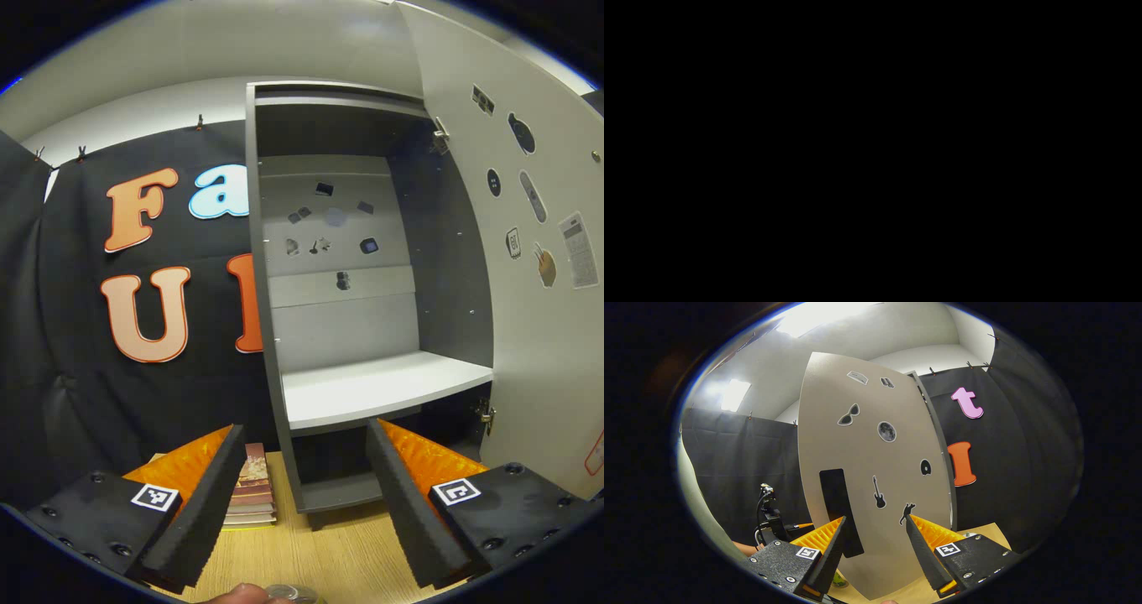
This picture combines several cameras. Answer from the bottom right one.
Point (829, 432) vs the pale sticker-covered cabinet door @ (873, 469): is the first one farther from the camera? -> No
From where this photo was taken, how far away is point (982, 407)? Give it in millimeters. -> Approx. 574 millimeters
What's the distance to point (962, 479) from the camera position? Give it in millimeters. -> Approx. 626 millimeters
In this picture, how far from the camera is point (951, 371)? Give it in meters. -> Approx. 0.654 meters
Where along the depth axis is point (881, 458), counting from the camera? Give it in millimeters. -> Approx. 225 millimeters
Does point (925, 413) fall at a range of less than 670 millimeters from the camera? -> Yes
